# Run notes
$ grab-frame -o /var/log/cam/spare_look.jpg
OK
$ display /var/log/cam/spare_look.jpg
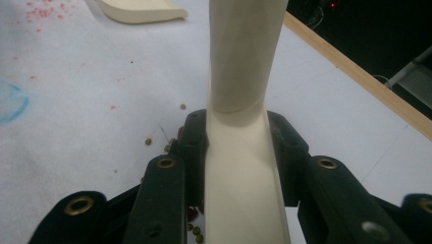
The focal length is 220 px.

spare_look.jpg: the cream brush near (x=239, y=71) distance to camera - 8.4 cm
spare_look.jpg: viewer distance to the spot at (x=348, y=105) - 28.6 cm
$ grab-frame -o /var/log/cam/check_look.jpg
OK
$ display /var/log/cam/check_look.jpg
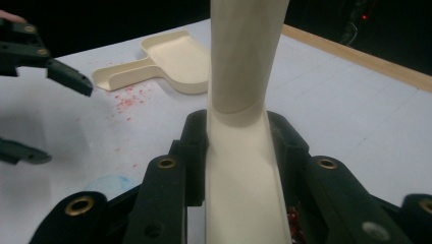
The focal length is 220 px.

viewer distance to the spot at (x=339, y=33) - 159.0 cm
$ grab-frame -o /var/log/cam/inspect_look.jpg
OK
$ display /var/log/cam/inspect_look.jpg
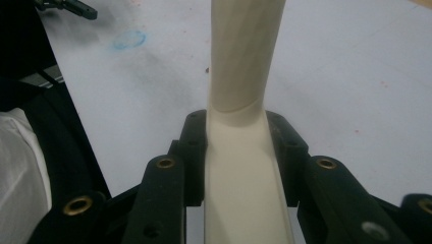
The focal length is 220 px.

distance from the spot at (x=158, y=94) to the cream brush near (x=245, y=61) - 20.8 cm
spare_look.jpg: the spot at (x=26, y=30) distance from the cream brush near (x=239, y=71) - 24.9 cm
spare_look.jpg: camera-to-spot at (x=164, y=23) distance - 28.8 cm
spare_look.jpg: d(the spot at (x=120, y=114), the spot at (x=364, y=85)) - 36.8 cm
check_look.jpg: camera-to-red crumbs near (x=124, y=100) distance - 28.0 cm
